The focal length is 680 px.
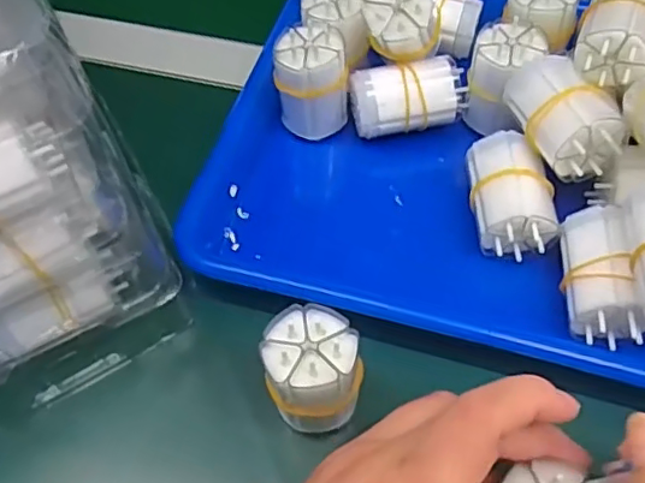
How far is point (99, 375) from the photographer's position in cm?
33.6

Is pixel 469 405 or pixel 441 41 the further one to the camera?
pixel 441 41

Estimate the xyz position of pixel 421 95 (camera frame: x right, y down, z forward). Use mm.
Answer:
(55, -82, 377)

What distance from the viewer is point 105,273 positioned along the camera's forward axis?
34.2cm

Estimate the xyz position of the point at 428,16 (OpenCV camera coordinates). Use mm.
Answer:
(57, -120, 359)

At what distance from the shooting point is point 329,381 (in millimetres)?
273

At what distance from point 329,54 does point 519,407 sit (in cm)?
21.9

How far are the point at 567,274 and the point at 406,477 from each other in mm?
155

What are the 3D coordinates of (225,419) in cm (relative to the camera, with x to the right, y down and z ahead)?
(-4.7, 8.6, 32.4)

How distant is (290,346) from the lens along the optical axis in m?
0.276

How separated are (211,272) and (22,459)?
129mm

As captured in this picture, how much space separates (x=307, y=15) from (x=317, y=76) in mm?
42

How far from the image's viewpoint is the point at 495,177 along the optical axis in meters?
0.341

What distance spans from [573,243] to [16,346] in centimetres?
27.1

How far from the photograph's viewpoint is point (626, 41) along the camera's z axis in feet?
1.102

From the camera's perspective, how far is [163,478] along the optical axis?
1.017 feet

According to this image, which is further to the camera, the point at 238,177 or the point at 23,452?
the point at 238,177

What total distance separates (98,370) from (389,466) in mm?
178

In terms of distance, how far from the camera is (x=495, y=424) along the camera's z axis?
215mm

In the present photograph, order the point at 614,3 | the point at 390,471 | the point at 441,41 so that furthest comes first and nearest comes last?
the point at 441,41, the point at 614,3, the point at 390,471

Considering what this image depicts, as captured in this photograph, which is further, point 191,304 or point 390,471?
point 191,304

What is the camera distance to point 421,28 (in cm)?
35.9

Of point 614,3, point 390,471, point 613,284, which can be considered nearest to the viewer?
point 390,471
